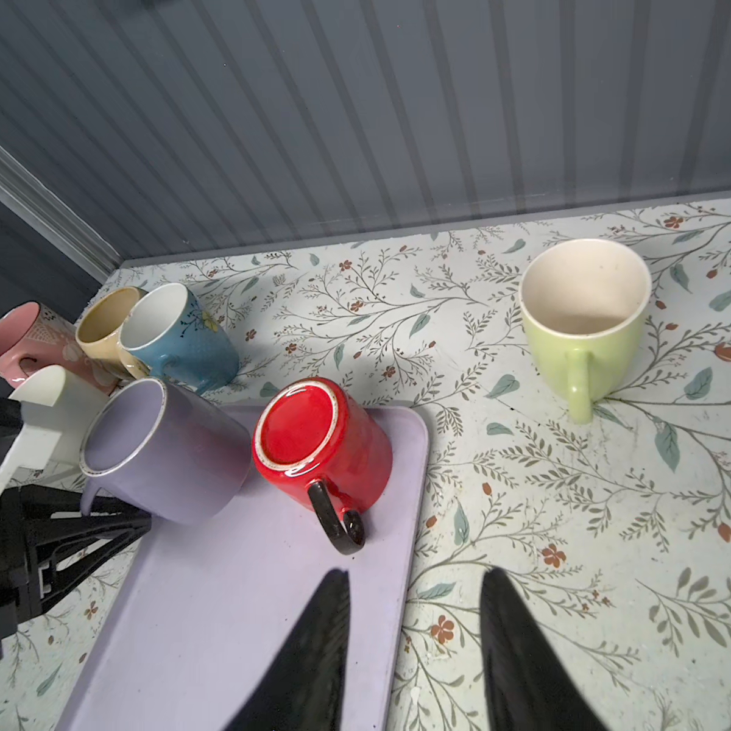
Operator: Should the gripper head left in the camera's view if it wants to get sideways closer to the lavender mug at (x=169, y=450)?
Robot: Yes.
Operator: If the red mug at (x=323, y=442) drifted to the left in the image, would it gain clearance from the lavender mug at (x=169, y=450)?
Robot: No.
